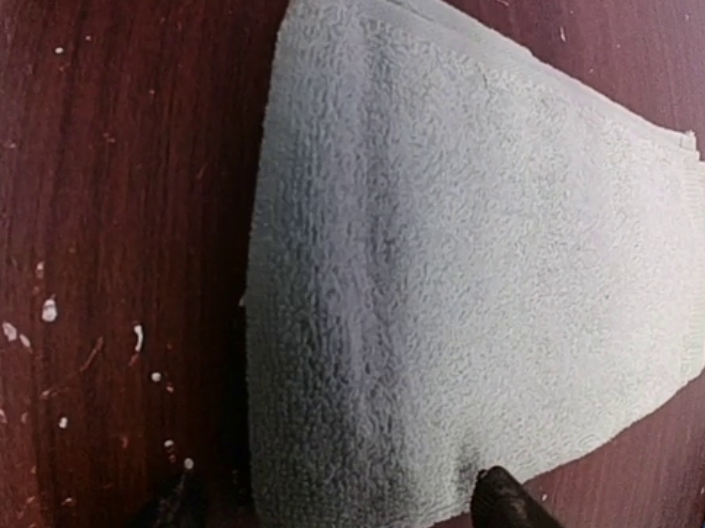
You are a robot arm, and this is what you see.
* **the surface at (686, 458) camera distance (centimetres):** 27.4
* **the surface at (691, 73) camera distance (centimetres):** 27.0
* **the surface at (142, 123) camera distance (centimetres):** 8.9
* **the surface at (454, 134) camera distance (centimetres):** 11.4
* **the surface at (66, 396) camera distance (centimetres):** 8.2
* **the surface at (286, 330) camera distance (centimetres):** 9.2
